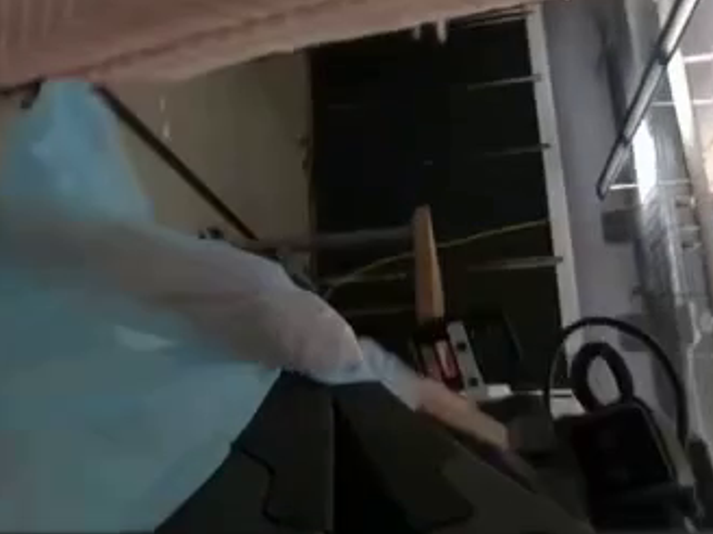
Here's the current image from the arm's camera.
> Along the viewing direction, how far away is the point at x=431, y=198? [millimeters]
5157 mm.
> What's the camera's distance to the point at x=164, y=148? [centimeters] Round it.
288 cm or so.
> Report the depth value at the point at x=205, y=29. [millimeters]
It's 1369 mm away.
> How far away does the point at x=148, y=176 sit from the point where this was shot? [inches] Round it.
Maybe 109 in.
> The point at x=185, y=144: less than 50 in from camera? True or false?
false
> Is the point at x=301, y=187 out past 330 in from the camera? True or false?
false
